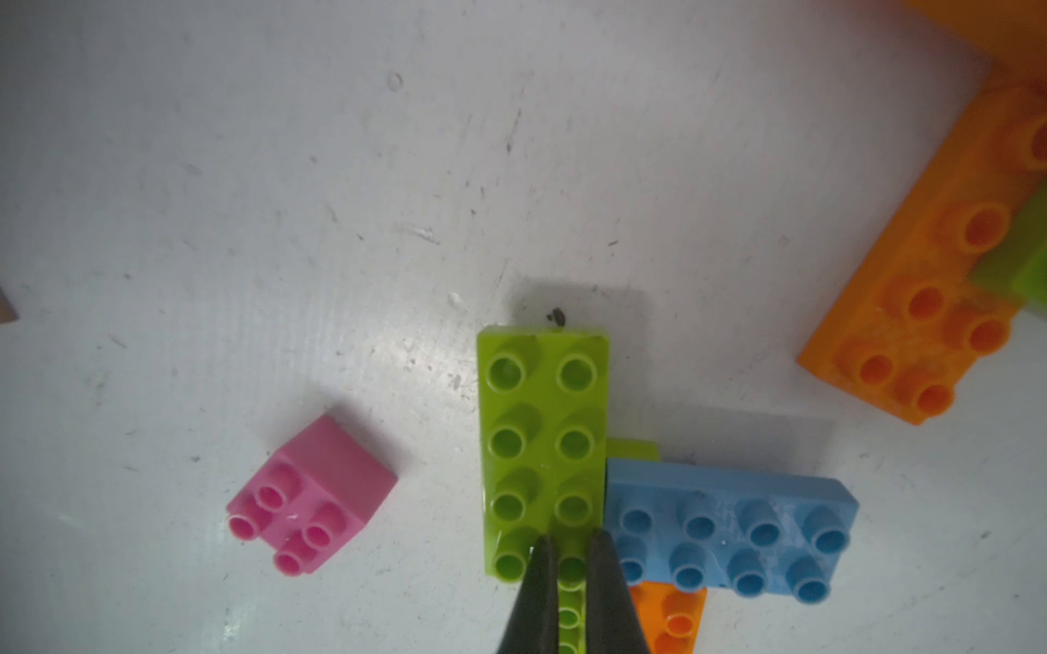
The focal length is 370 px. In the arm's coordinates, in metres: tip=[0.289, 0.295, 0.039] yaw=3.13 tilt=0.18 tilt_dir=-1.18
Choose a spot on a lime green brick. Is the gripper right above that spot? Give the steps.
Lime green brick: pixel (541, 442)
Going straight down, the gripper lands at: (552, 546)
Error right in the picture ≈ -0.003 m
Error up in the picture ≈ 0.028 m
Picture right, in the arm's axes = (cos(yaw), sin(yaw)) = (cos(3.13), sin(3.13)) = (-1.000, 0.012)
Picture up, in the arm's axes = (-sin(yaw), cos(yaw)) = (-0.012, -1.000)
Move = error right × picture right + error up × picture up = -0.003 × (-1.000, 0.012) + 0.028 × (-0.012, -1.000) = (0.003, -0.028) m
Target = tip + move = (0.289, 0.295) + (0.003, -0.028) = (0.292, 0.267) m
Distance to move = √(0.003² + (-0.028)²) = 0.028 m
Lined up (within 0.02 m)? 0.028 ≥ 0.02, so no
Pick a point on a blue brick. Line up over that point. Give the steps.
Blue brick: pixel (732, 527)
Going straight down, the gripper lands at: (552, 546)
Error right in the picture ≈ 0.045 m
Error up in the picture ≈ 0.006 m
Picture right, in the arm's axes = (cos(yaw), sin(yaw)) = (cos(3.13), sin(3.13)) = (-1.000, 0.012)
Picture up, in the arm's axes = (-sin(yaw), cos(yaw)) = (-0.012, -1.000)
Move = error right × picture right + error up × picture up = 0.045 × (-1.000, 0.012) + 0.006 × (-0.012, -1.000) = (-0.045, -0.005) m
Target = tip + move = (0.289, 0.295) + (-0.045, -0.005) = (0.244, 0.290) m
Distance to move = √((-0.045)² + (-0.005)²) = 0.045 m
Lined up before moving (within 0.02 m)? 0.045 ≥ 0.02, so no
